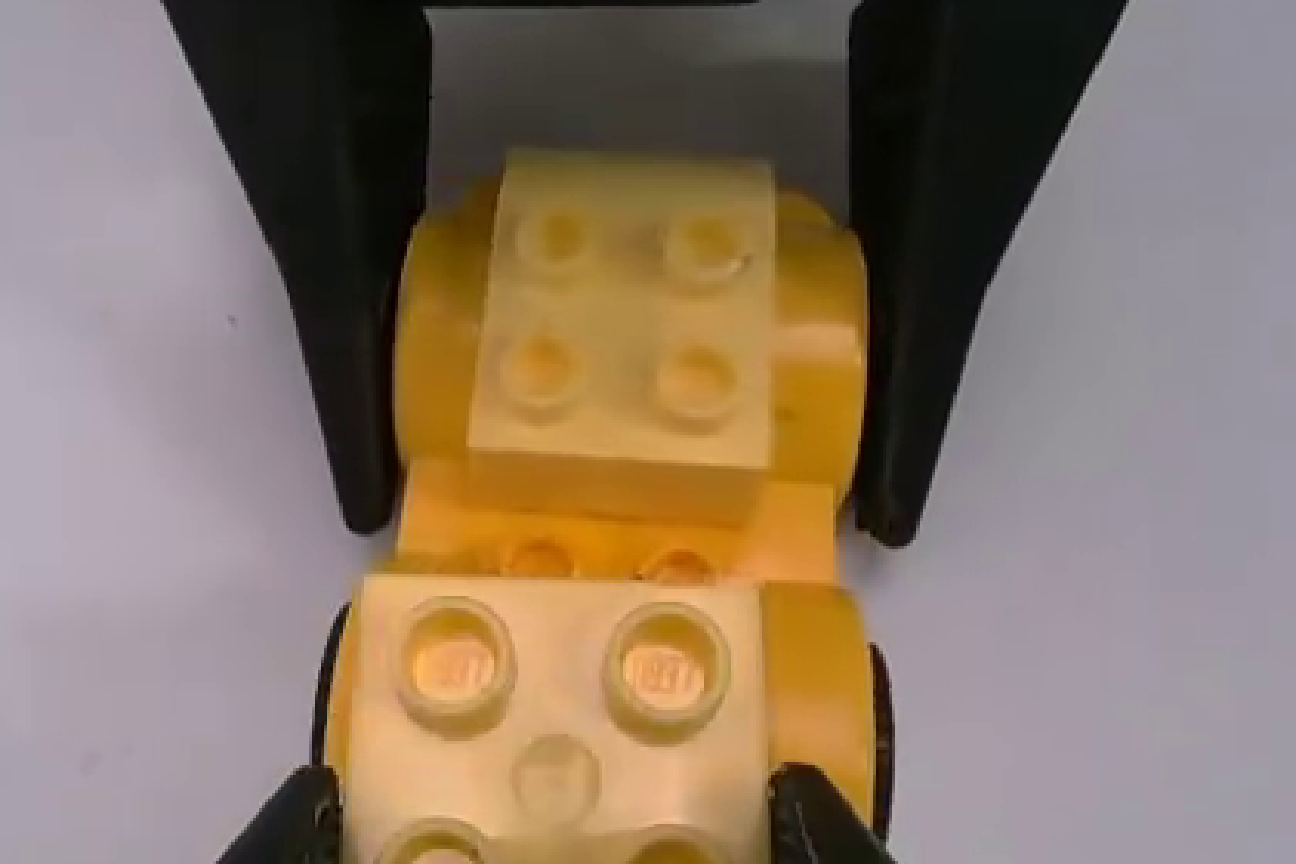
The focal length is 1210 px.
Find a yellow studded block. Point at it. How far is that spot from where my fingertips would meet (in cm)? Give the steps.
Where the fingertips would meet: pixel (538, 840), depth ~ 9.5 cm
Yellow studded block: pixel (624, 344), depth ~ 12.9 cm
Forward = object depth - fingertip depth = 12.9 - 9.5 = 3.4 cm
Right of the fingertips ~ 0.9 cm
Down from the fingertips ~ -4.1 cm
Total distance = sqrt(forward**2 + right**2 + down**2) = sqrt(3.4**2 + 0.9**2 + (-4.1)**2) = 5.4 cm
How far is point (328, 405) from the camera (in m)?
0.145
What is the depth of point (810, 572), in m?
0.132
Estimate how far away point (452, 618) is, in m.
0.094
